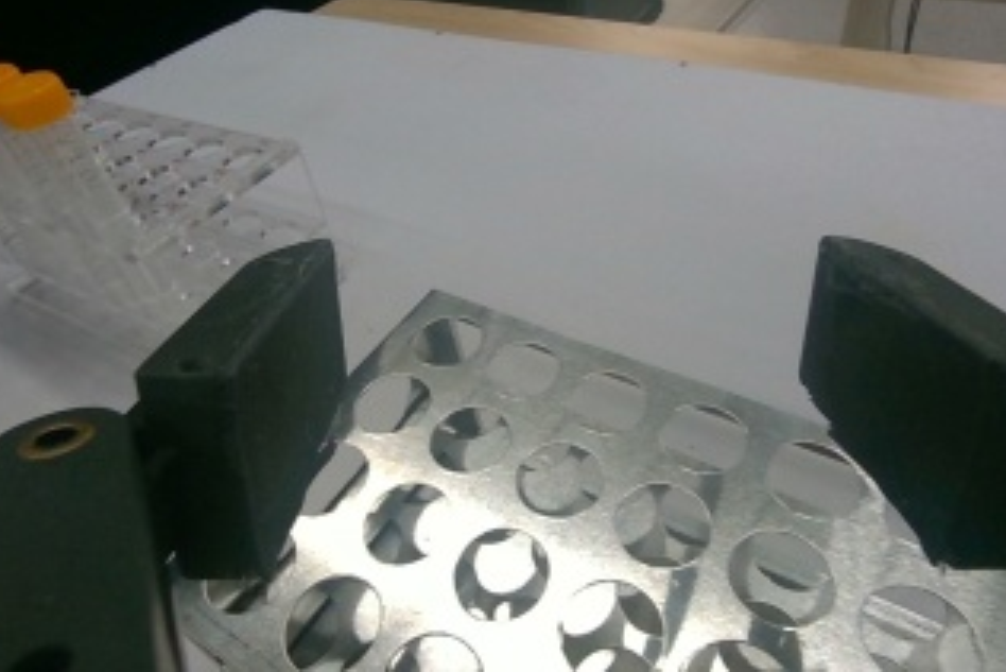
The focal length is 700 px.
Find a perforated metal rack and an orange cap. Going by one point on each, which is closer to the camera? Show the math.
Perforated metal rack: at (574, 514), depth ≈ 14.2 cm
Orange cap: at (36, 103), depth ≈ 22.0 cm
Comparison: 14.2 < 22.0
Closer: perforated metal rack
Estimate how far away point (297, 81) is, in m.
0.50
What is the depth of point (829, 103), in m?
0.40
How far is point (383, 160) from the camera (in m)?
0.40
